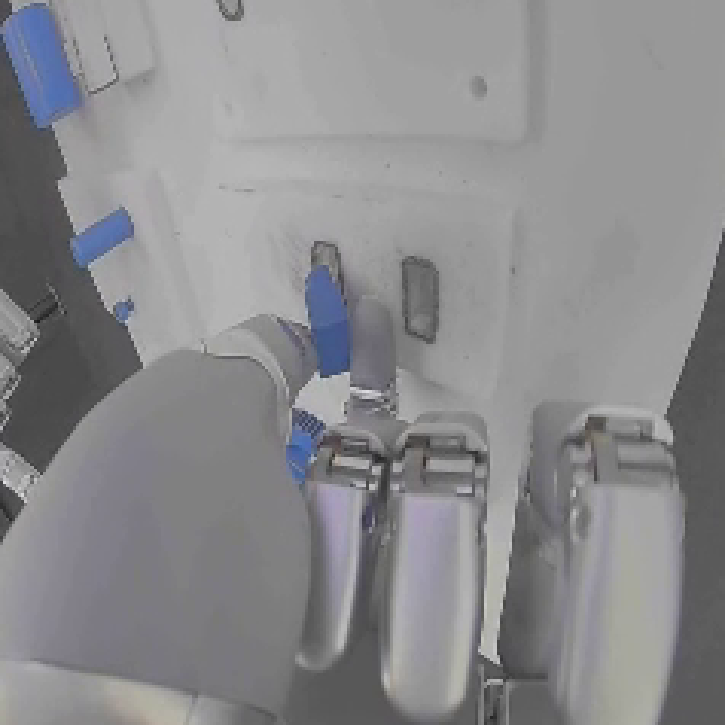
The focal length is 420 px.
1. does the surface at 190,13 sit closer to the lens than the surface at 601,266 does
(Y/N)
N
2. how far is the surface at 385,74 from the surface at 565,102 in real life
approx 1.7in
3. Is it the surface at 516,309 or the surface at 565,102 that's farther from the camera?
The surface at 516,309, I'd say.
